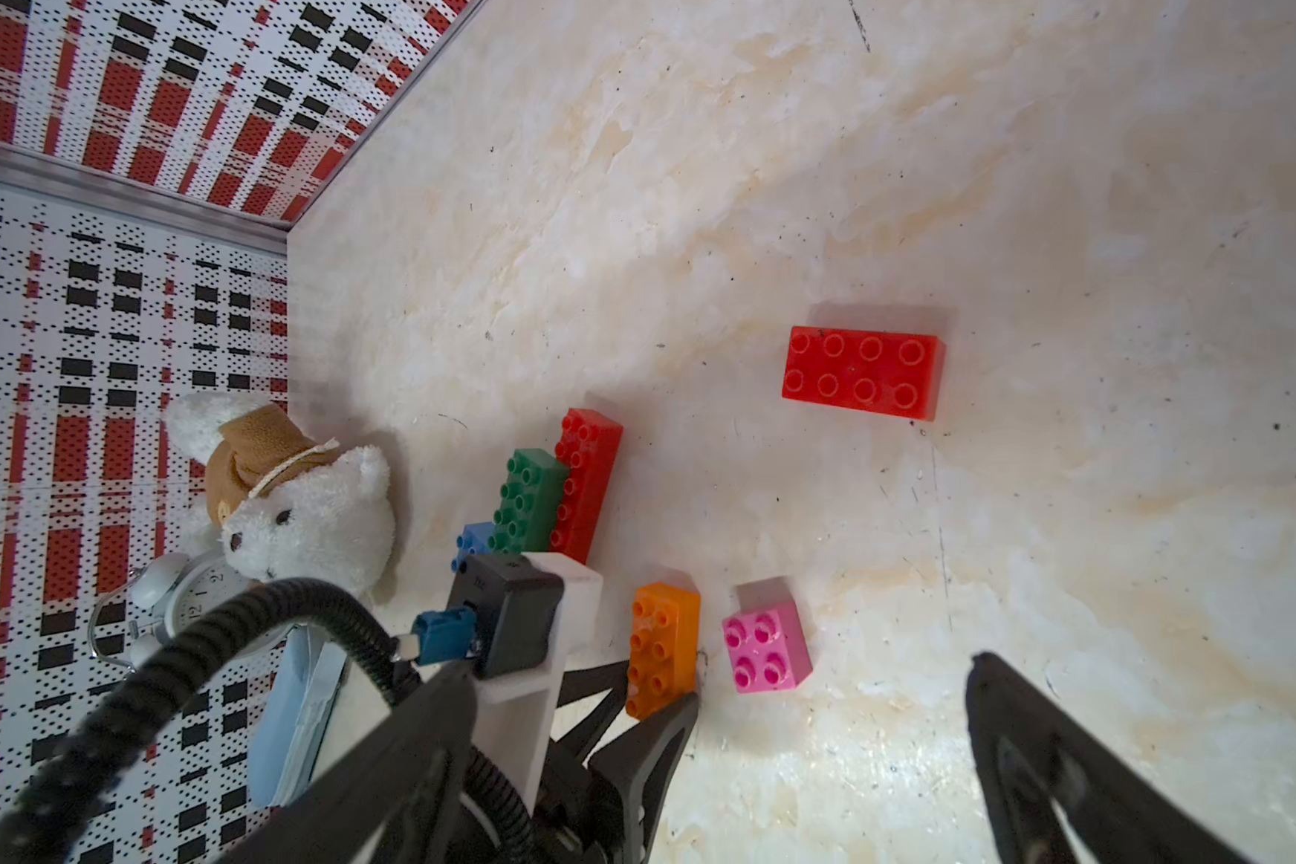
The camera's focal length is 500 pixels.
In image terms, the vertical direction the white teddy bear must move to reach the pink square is down.
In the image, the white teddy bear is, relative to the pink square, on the left.
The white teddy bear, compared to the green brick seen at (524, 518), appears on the left side in the image.
